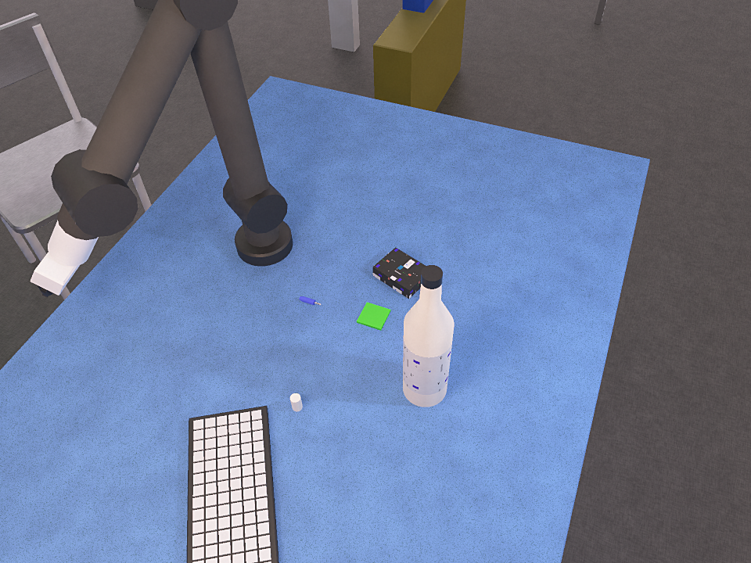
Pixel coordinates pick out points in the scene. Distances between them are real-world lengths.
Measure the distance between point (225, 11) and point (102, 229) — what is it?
356mm

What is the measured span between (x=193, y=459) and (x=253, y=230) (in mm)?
433

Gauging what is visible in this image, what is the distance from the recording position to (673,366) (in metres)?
2.152

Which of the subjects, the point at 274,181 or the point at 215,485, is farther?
the point at 274,181

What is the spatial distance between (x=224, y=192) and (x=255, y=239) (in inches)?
4.29

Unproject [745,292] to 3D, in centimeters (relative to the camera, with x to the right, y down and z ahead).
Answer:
(133.6, 4.1, 234.5)

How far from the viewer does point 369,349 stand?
3.862 ft

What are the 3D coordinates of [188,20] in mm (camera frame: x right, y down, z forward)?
(-259, -361, 900)

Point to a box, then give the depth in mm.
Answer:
[400,272], 1259 mm

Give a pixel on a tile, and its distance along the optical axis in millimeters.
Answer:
(373, 316), 1220 millimeters

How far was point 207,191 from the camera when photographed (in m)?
1.468

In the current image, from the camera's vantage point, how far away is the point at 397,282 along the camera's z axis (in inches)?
48.93

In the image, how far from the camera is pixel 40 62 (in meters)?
2.148

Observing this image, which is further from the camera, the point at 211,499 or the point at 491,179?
the point at 491,179

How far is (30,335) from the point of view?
2.299 m

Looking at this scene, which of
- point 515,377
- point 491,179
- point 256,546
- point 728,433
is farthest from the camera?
point 728,433

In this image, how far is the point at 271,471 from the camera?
1.017 meters

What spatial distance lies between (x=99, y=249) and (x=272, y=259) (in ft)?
5.063

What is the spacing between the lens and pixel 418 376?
1031mm
